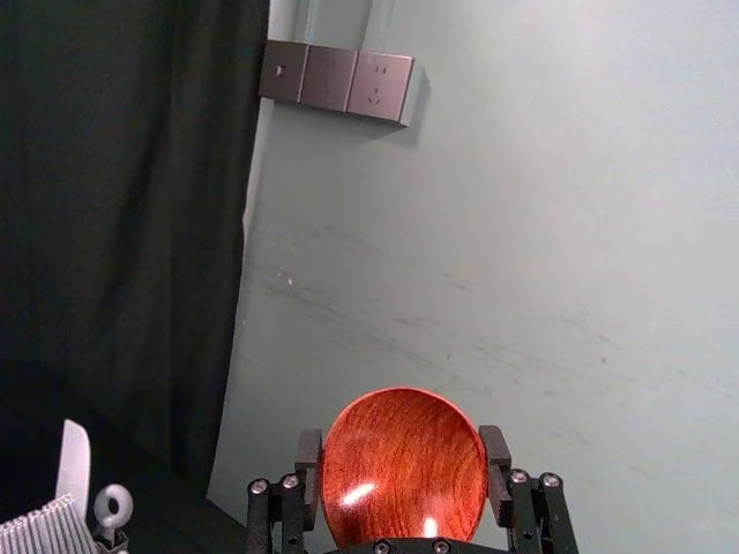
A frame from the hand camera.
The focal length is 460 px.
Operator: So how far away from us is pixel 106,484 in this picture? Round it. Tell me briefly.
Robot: I'd say 52 centimeters.
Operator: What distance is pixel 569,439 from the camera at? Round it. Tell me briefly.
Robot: The depth is 61 centimeters.
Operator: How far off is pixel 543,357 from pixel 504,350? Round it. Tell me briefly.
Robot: Best guess: 5 centimeters.
